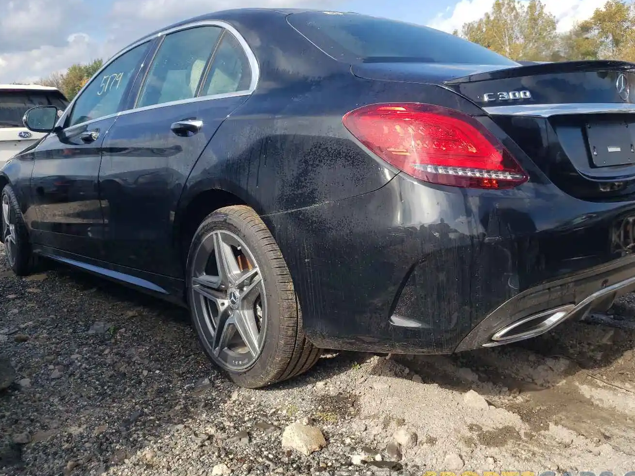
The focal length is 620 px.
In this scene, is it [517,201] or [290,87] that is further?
[290,87]

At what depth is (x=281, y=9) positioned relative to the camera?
9.27ft

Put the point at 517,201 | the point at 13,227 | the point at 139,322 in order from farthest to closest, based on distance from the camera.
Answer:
the point at 13,227
the point at 139,322
the point at 517,201

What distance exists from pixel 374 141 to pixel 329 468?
1.07 m

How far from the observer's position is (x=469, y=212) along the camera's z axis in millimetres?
1845

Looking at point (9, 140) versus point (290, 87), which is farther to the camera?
point (9, 140)

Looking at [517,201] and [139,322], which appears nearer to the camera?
[517,201]

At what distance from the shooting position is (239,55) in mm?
2718

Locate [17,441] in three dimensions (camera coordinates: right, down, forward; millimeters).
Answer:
(-1092, 740, 2285)

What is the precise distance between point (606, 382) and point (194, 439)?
1.66m

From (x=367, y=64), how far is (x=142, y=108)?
59.1 inches

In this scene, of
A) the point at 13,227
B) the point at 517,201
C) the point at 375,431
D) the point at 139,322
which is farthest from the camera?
the point at 13,227

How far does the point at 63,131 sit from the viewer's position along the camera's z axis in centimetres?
415

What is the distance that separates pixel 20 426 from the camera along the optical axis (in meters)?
2.41

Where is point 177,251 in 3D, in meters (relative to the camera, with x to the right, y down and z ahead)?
(-0.66, 0.06, 2.92)

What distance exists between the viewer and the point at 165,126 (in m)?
2.93

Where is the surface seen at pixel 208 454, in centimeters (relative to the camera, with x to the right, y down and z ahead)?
(-38, 74, 215)

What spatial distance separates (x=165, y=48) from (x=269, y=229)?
1.56 meters

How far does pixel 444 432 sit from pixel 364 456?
31 cm

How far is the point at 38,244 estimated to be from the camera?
4449 millimetres

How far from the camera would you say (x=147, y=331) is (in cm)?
343

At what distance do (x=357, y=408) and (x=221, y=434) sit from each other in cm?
53

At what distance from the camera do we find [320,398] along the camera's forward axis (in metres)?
2.52
